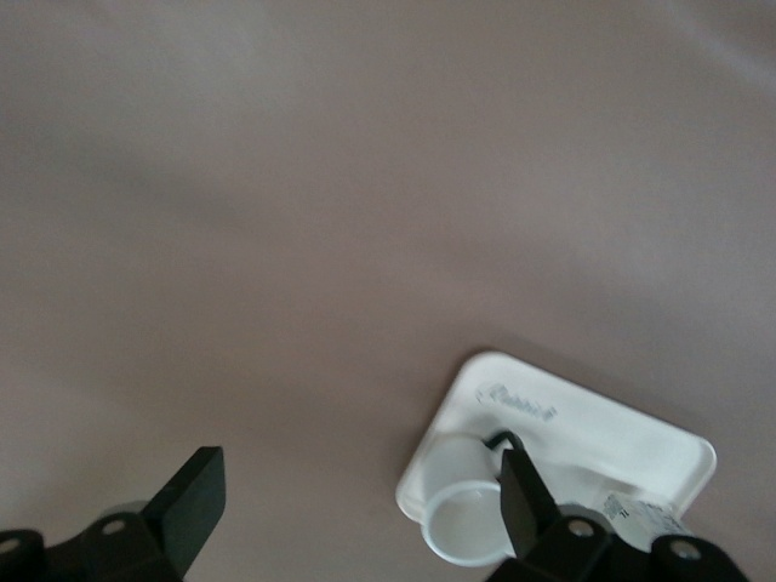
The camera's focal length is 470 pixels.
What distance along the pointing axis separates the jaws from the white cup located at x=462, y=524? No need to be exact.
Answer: about 30 centimetres
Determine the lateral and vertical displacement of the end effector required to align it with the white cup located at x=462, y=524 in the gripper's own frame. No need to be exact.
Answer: 8 centimetres right, 20 centimetres down
